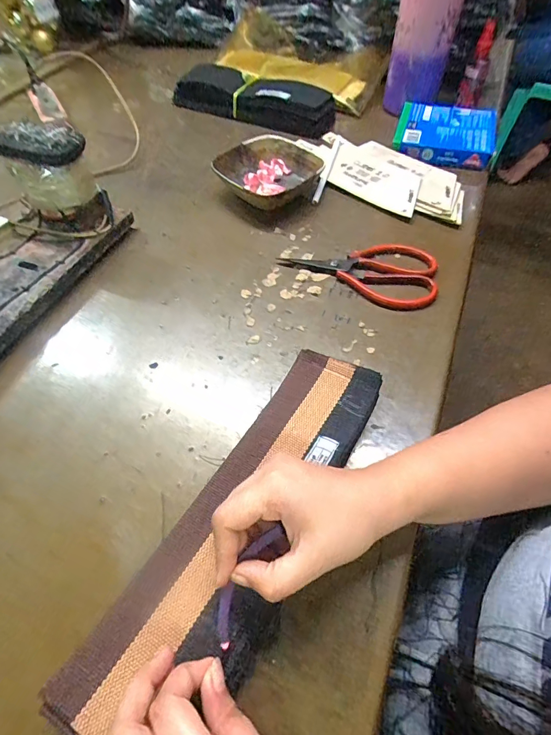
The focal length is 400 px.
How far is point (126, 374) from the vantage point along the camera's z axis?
0.39m

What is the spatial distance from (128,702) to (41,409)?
0.25 m

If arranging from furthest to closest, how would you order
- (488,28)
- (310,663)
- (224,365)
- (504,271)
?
(504,271)
(488,28)
(224,365)
(310,663)

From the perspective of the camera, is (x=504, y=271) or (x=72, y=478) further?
(x=504, y=271)

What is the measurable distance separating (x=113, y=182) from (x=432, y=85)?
576 mm

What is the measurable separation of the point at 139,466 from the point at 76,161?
0.33 m

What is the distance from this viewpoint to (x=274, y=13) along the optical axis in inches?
29.63

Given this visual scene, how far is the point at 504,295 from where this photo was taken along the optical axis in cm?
153.6

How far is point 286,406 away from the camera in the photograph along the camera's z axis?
349 mm

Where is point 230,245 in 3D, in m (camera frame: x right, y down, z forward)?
(-0.056, -0.149, 0.491)

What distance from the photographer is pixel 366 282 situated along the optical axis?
0.45 m

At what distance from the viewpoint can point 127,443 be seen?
344mm

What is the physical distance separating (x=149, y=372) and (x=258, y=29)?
781 mm

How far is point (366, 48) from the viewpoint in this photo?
746mm

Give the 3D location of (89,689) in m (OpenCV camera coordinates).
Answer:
(-0.108, 0.187, 0.232)

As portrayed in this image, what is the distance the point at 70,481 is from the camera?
1.079ft

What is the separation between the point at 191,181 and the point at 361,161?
0.25 meters

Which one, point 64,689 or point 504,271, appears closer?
point 64,689

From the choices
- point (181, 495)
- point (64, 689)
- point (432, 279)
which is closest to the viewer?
point (64, 689)

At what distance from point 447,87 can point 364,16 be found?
18.8cm

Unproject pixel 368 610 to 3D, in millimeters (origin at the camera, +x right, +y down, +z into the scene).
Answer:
(63, 164, 270)

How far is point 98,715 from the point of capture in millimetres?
224

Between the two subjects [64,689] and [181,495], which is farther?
[181,495]
